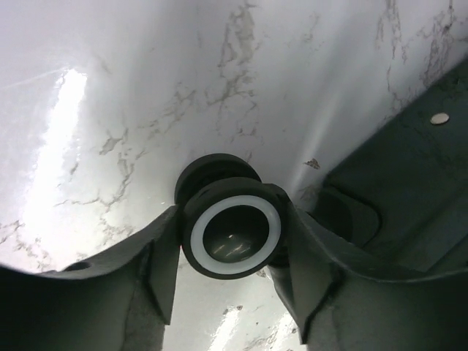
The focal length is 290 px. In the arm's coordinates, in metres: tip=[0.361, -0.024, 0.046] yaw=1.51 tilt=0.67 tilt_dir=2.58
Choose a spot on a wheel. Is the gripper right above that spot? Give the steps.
Wheel: pixel (210, 168)
Going straight down, the gripper lands at: (234, 212)
Error right in the image ≈ -0.007 m
Error up in the image ≈ 0.019 m
Image right, in the arm's axes = (cos(yaw), sin(yaw)) = (cos(1.51), sin(1.51)) = (0.061, 0.998)
Image up, in the arm's axes = (-sin(yaw), cos(yaw)) = (-0.998, 0.061)
Move = error right × image right + error up × image up = -0.007 × (0.061, 0.998) + 0.019 × (-0.998, 0.061) = (-0.019, -0.006) m
Target = tip + move = (0.361, -0.024) + (-0.019, -0.006) = (0.342, -0.030) m
Distance to move = √((-0.019)² + (-0.006)²) = 0.01992 m
Lined up (within 0.02 m)? 0.01992 < 0.02, so yes
